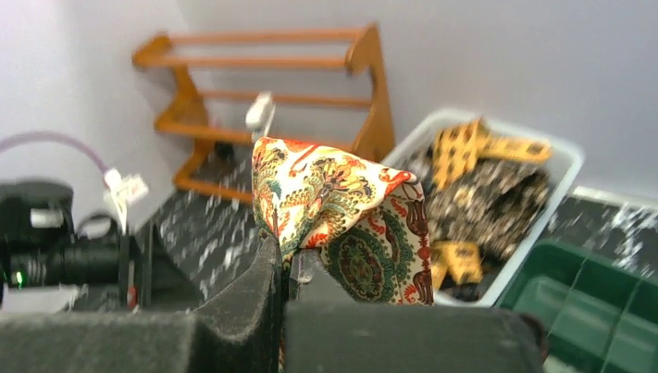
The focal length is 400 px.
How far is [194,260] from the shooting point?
762mm

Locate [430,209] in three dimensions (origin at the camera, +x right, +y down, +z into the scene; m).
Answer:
(0.150, 0.035, 0.604)

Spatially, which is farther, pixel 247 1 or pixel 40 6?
pixel 247 1

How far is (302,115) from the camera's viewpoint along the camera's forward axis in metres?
0.847

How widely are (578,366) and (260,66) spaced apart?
61.2cm

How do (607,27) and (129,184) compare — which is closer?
(129,184)

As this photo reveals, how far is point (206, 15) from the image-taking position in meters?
0.880

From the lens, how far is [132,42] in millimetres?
814

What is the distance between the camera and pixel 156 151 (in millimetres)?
922

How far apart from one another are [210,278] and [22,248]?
0.368 meters

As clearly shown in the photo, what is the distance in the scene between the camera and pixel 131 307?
1.388 feet

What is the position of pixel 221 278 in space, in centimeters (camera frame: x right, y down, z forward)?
(-19.7, 16.8, 72.1)

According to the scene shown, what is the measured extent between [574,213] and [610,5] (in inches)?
12.44

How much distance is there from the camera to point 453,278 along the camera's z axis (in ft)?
1.740

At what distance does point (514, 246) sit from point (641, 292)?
155mm

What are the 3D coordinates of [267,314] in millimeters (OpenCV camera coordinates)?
(-13, 27, 82)

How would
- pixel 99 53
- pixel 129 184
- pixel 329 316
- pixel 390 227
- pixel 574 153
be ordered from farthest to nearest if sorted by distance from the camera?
1. pixel 99 53
2. pixel 574 153
3. pixel 129 184
4. pixel 390 227
5. pixel 329 316

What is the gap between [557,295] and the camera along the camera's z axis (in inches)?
22.68

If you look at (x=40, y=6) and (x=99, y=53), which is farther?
(x=99, y=53)

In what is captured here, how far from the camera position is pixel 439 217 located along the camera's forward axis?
23.09 inches

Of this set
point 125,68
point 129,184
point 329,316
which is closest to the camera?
point 329,316

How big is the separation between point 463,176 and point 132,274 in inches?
18.37

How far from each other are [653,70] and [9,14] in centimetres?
95.5
